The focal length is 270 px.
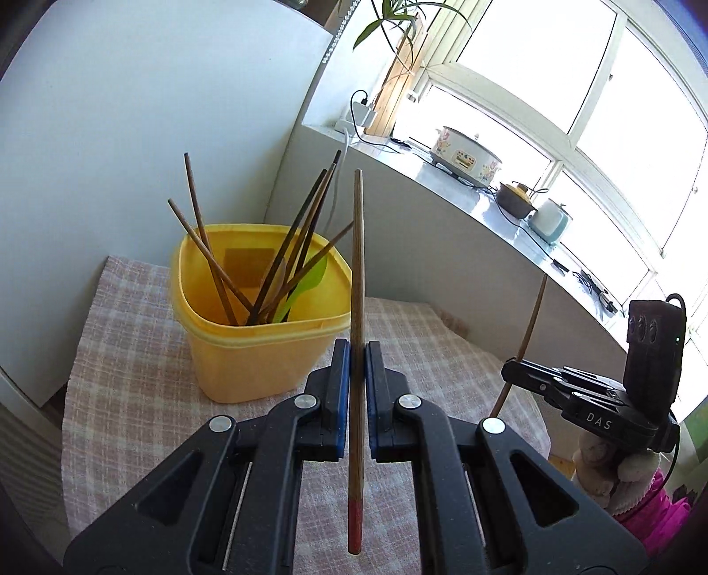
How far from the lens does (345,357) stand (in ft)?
0.34

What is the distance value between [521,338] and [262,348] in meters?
0.55

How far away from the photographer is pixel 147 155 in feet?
0.76

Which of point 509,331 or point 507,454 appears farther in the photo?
point 509,331

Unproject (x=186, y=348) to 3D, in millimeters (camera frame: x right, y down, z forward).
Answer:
(-185, 76, 254)

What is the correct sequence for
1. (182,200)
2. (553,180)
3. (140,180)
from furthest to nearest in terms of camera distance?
1. (553,180)
2. (182,200)
3. (140,180)

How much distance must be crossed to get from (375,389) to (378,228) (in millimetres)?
461

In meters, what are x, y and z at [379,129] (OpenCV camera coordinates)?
(0.082, -0.504, 0.815)

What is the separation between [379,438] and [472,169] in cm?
93.9

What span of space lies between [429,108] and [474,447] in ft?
4.23

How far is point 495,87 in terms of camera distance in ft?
2.72

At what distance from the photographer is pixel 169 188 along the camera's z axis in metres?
0.30

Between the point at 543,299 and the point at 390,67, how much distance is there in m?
0.72

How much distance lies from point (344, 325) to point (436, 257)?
0.35 meters

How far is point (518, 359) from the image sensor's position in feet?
0.64

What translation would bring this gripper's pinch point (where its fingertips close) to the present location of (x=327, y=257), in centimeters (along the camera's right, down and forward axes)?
(-2.6, -5.7, 13.5)

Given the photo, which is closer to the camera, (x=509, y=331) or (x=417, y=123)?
(x=509, y=331)

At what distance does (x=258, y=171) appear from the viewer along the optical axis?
47.6cm

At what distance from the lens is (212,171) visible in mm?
363

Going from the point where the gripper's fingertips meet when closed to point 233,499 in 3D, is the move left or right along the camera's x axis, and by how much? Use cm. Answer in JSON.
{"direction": "left", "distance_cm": 3.2}

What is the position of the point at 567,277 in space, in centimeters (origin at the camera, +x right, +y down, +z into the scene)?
(55.1, -0.5, 54.9)

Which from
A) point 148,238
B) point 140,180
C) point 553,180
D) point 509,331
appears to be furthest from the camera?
point 553,180

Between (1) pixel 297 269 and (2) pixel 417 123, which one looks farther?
(2) pixel 417 123

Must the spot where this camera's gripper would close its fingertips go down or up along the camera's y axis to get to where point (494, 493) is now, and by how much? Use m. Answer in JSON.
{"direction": "down", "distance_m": 0.017}

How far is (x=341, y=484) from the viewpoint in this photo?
21.7cm

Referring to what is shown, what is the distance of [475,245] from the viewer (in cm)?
46.9

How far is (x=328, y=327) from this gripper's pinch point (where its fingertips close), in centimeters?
6.9
